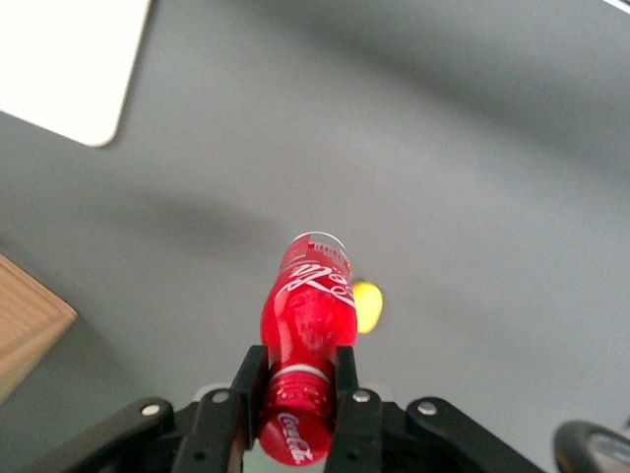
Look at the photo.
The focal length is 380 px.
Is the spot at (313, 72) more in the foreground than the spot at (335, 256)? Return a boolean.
False
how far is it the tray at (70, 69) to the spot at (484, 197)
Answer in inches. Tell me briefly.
Somewhere around 24.1 inches.
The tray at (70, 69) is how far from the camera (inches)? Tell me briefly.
It's 20.0 inches away.
